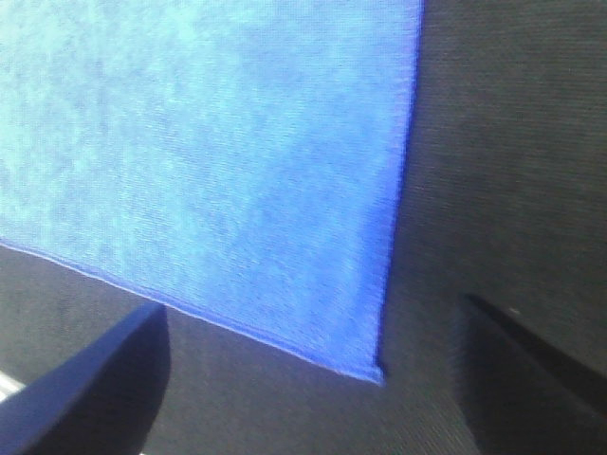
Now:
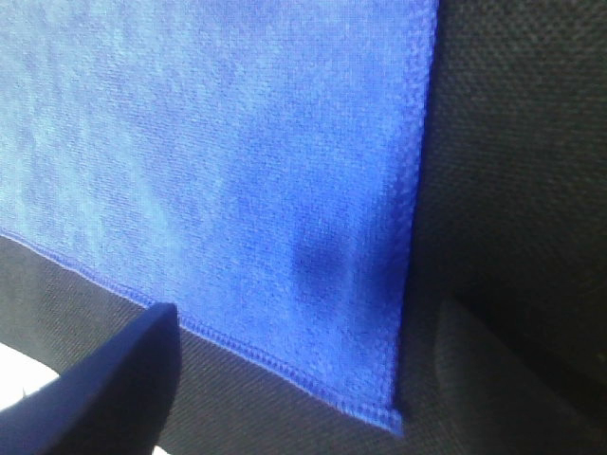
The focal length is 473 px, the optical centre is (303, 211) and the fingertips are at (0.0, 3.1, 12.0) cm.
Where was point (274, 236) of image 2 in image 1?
[289, 240]
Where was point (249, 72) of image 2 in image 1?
[279, 120]
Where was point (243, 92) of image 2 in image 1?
[273, 134]
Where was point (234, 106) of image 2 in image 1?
[265, 144]
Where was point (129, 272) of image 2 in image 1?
[153, 276]
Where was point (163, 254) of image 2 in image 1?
[188, 259]
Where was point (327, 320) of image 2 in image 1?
[327, 303]
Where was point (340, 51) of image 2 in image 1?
[349, 110]
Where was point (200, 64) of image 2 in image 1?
[239, 113]
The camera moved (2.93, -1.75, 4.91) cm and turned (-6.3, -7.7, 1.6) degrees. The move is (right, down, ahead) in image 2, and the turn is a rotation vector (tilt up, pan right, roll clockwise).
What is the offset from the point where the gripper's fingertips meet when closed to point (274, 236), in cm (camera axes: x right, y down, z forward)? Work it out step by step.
In image 1: (289, 240)
Lens distortion: small
Corrected for the turn = (289, 240) rotated by (6.3, 7.7, -1.6) degrees = (353, 187)
Parallax in x = 353 - 274 = 79 px
Pixels from centre = 353 - 303 = 50 px
Depth = (focal length * move right - pixels from centre * move ahead) / parallax = (473 * 2.93 - 50 * 4.91) / 79 = (1385.89 - 245.5) / 79 = 1140.39 / 79 = 14.4 cm
Right of the camera = (x - centre x) * depth / focal length = (274 - 303) * 14.4 / 473 = -0.9 cm
Down from the camera = (y - centre y) * depth / focal length = (236 - 211) * 14.4 / 473 = 0.8 cm
From the fingertips = (right, down, depth) - fingertips = (-0.9, 0.8, 14.4) - (0.0, 3.1, 12.0) = (-0.9, -2.3, 2.4) cm
Between the fingers? no
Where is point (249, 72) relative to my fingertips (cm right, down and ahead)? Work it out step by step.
In image 1: (279, 120)
Lens distortion: small
Corrected for the turn = (279, 120) rotated by (6.3, 7.7, -1.6) degrees = (340, 64)
Parallax in x = 340 - 249 = 91 px
Pixels from centre = 340 - 303 = 37 px
Depth = (focal length * move right - pixels from centre * move ahead) / parallax = (473 * 2.93 - 37 * 4.91) / 91 = (1385.89 - 181.67) / 91 = 1204.22 / 91 = 13.2 cm
Right of the camera = (x - centre x) * depth / focal length = (249 - 303) * 13.2 / 473 = -1.5 cm
Down from the camera = (y - centre y) * depth / focal length = (72 - 211) * 13.2 / 473 = -3.9 cm
From the fingertips = (right, down, depth) - fingertips = (-1.5, -3.9, 13.2) - (0.0, 3.1, 12.0) = (-1.5, -7.0, 1.2) cm
Between the fingers? no
